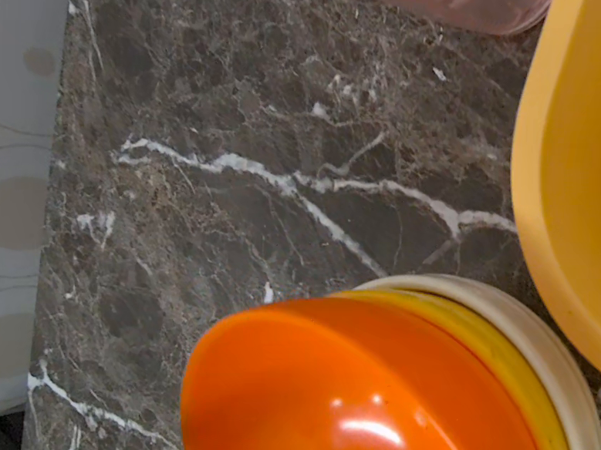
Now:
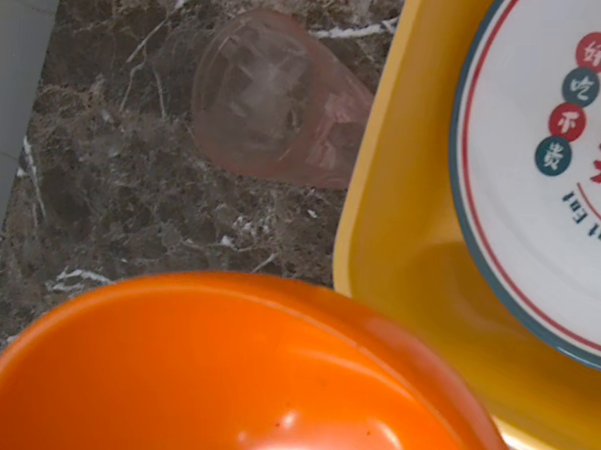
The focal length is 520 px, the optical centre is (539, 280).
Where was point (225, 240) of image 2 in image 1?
[318, 108]
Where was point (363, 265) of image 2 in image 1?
[561, 161]
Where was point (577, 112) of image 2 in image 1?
out of view
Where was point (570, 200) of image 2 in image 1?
out of view
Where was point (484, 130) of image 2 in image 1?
out of view
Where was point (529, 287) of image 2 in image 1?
out of view
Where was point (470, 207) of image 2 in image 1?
out of view
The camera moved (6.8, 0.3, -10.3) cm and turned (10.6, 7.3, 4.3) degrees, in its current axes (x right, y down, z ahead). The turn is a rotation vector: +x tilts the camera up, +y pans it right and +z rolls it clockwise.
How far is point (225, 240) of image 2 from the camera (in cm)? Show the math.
Match in image 1: (318, 108)
Lens distortion: small, but non-square pixels can throw off triangulation
Depth ≈ 34.5 cm
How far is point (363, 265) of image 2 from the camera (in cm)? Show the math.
Match in image 1: (561, 161)
Lens distortion: small, but non-square pixels can throw off triangulation
Depth ≈ 23.7 cm
